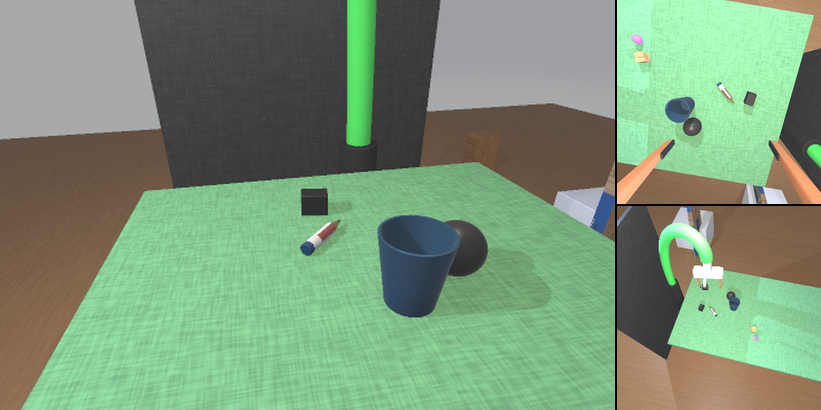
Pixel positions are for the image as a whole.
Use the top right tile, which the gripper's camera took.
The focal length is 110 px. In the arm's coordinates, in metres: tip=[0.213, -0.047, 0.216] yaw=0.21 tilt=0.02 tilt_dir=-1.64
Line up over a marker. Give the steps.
Marker: at (725, 91)
Going straight down, the gripper lands at: (727, 95)
Error right in the image ~ -0.009 m
Error up in the image ~ 0.010 m
Image right, in the arm's axes = (cos(yaw), sin(yaw)) = (cos(0.21), sin(0.21)) = (0.978, 0.208)
Image up, in the arm's axes = (-sin(yaw), cos(yaw)) = (-0.208, 0.978)
Move = error right * image right + error up * image up = -0.009 * (0.978, 0.208) + 0.010 * (-0.208, 0.978) = (-0.011, 0.008) m
Goal = tip + move = (0.213, -0.047) + (-0.011, 0.008) = (0.202, -0.039) m
Length of the move = sqrt((-0.011)**2 + 0.008**2) = 0.014 m
Lined up already (within 0.02 m)? 0.014 < 0.02, so yes
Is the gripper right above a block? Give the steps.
Block: at (750, 98)
Going straight down, the gripper lands at: (727, 95)
Error right in the image ~ 0.078 m
Error up in the image ~ -0.009 m
Image right, in the arm's axes = (cos(yaw), sin(yaw)) = (cos(0.21), sin(0.21)) = (0.978, 0.208)
Image up, in the arm's axes = (-sin(yaw), cos(yaw)) = (-0.208, 0.978)
Move = error right * image right + error up * image up = 0.078 * (0.978, 0.208) + (-0.009) * (-0.208, 0.978) = (0.078, 0.007) m
Goal = tip + move = (0.213, -0.047) + (0.078, 0.007) = (0.291, -0.040) m
Length of the move = sqrt(0.078**2 + 0.007**2) = 0.078 m
Lined up (within 0.02 m)? 0.078 >= 0.02, so no
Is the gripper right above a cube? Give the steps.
Cube: at (642, 57)
Going straight down, the gripper lands at: (727, 95)
Error right in the image ~ -0.281 m
Error up in the image ~ 0.128 m
Image right, in the arm's axes = (cos(yaw), sin(yaw)) = (cos(0.21), sin(0.21)) = (0.978, 0.208)
Image up, in the arm's axes = (-sin(yaw), cos(yaw)) = (-0.208, 0.978)
Move = error right * image right + error up * image up = -0.281 * (0.978, 0.208) + 0.128 * (-0.208, 0.978) = (-0.301, 0.067) m
Goal = tip + move = (0.213, -0.047) + (-0.301, 0.067) = (-0.088, 0.020) m
Length of the move = sqrt((-0.301)**2 + 0.067**2) = 0.308 m
Lined up (within 0.02 m)? 0.308 >= 0.02, so no
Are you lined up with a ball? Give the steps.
Ball: at (692, 127)
Going straight down, the gripper lands at: (727, 95)
Error right in the image ~ -0.119 m
Error up in the image ~ -0.102 m
Image right, in the arm's axes = (cos(yaw), sin(yaw)) = (cos(0.21), sin(0.21)) = (0.978, 0.208)
Image up, in the arm's axes = (-sin(yaw), cos(yaw)) = (-0.208, 0.978)
Move = error right * image right + error up * image up = -0.119 * (0.978, 0.208) + (-0.102) * (-0.208, 0.978) = (-0.095, -0.125) m
Goal = tip + move = (0.213, -0.047) + (-0.095, -0.125) = (0.118, -0.172) m
Length of the move = sqrt((-0.095)**2 + (-0.125)**2) = 0.157 m
Lined up (within 0.02 m)? 0.157 >= 0.02, so no
